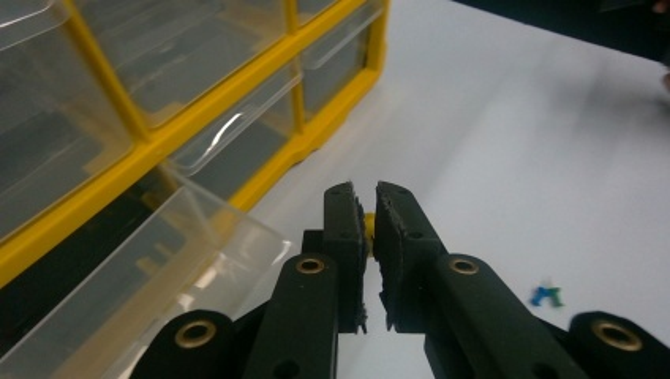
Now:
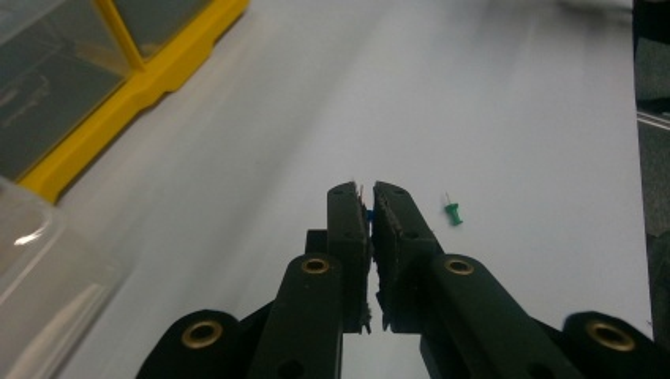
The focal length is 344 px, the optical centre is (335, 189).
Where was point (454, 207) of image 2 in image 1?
[556, 290]
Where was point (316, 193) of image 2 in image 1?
hidden
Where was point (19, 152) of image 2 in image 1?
[223, 193]
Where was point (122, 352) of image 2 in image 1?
hidden
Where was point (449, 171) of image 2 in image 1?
[550, 252]
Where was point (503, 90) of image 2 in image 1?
[603, 182]
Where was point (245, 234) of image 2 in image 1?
[374, 281]
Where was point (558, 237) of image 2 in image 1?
[658, 332]
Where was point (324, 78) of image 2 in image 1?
[440, 151]
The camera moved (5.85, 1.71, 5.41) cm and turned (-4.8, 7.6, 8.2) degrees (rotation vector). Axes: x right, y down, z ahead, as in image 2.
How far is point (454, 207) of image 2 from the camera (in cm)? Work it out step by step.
In image 1: (556, 290)
Lens distortion: small
Corrected for the turn = (556, 290) rotated by (4.8, -7.6, -8.2) degrees = (502, 227)
Disparity in x = 502 - 454 = 48 px
Pixels from centre = 502 - 335 = 167 px
Depth = (focal length * move right - pixels from centre * move ahead) / disparity = (344 * 5.85 - 167 * 5.41) / 48 = (2012.4 - 903.47) / 48 = 1108.93 / 48 = 23.1 cm
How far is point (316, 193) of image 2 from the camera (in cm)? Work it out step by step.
In image 1: hidden, so can't triangulate
Estimated depth: about 23.0 cm
